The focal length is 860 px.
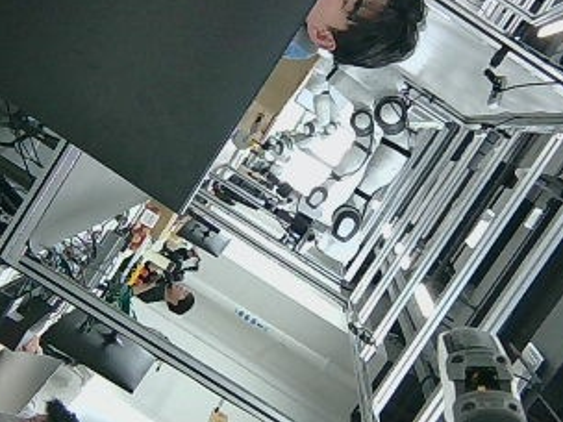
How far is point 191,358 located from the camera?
87.93 inches

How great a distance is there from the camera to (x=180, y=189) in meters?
0.71

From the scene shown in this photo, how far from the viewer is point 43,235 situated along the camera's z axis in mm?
2300

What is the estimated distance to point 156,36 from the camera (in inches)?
28.08

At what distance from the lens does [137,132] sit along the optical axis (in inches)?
28.36

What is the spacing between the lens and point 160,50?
0.71m

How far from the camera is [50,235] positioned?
238.3 cm

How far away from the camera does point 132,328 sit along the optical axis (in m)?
2.19
